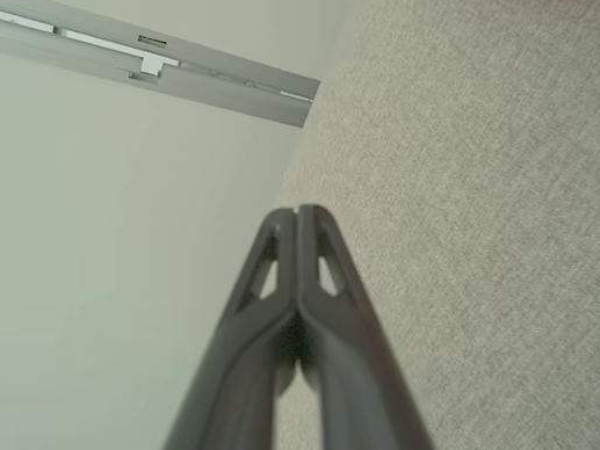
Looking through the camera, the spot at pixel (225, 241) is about 807 millimeters away.
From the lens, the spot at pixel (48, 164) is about 686 millimeters away.
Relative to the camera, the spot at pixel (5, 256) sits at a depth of 749 millimeters.
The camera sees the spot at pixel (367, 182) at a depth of 292 millimeters.
